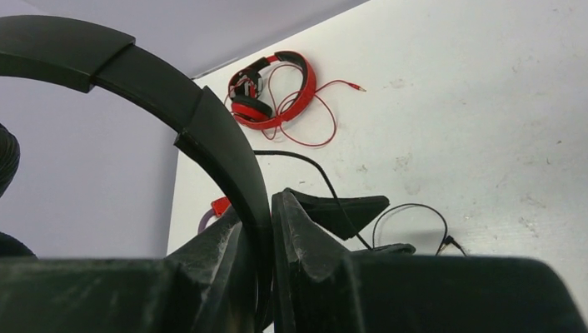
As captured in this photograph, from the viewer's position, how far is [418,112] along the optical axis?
60.1cm

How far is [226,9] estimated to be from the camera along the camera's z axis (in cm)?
75.5

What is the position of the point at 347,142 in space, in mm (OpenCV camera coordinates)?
(96, -44, 663)

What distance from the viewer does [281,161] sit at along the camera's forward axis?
0.741 m

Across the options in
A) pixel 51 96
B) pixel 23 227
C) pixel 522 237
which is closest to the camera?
pixel 522 237

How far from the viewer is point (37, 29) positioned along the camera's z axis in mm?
77

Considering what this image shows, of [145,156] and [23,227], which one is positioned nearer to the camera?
[23,227]

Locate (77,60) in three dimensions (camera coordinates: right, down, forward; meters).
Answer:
(-0.046, -0.022, 0.073)

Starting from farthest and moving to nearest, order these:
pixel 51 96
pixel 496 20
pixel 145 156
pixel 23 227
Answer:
pixel 145 156
pixel 51 96
pixel 23 227
pixel 496 20

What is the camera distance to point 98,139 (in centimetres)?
80.8

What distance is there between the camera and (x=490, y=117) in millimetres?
536

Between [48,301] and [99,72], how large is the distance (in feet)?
0.188

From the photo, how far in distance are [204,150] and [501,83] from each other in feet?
1.875

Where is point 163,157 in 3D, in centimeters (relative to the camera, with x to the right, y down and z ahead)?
(-35.0, -2.4, 95.0)

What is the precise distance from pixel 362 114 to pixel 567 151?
0.984 ft

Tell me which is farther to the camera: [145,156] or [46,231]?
[145,156]

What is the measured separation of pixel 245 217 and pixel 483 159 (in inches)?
20.22

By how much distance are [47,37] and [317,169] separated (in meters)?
0.618

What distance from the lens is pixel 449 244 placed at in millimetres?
522

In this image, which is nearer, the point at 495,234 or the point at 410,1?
the point at 495,234

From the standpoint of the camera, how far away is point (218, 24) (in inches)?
31.53

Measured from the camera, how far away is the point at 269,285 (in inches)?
4.29

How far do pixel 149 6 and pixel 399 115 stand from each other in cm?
56.4
